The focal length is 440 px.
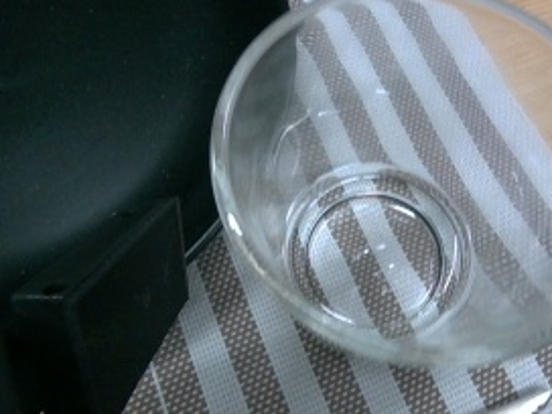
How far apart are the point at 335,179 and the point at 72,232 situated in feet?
0.294

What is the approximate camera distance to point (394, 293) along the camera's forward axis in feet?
0.480

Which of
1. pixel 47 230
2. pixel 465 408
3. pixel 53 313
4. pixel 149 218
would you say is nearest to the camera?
pixel 53 313

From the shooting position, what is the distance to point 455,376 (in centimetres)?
13.6

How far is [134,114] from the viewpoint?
0.169 m

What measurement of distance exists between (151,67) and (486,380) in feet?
0.538

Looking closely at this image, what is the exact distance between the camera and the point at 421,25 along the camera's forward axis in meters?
0.092

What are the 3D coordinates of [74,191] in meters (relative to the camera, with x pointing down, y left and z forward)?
(-0.005, 0.068, 0.160)

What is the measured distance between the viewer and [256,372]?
0.465 ft

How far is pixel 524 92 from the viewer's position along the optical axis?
92 millimetres

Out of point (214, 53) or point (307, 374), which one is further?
point (214, 53)

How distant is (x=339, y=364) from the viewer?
14.0 centimetres

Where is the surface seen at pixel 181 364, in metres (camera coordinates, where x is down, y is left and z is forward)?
(0.050, 0.029, 0.145)

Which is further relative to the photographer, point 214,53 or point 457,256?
point 214,53

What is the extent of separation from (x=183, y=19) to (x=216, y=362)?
0.131 metres

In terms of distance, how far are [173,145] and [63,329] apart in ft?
0.340

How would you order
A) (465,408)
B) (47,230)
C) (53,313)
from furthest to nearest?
1. (47,230)
2. (465,408)
3. (53,313)

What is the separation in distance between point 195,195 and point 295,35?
6.8 centimetres

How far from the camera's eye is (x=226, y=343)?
0.146 m

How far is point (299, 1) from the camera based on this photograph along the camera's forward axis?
0.635 ft

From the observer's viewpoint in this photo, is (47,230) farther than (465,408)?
Yes

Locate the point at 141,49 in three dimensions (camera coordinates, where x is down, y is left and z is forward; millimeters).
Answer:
(-61, 52, 178)

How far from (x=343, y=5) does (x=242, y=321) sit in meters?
0.102
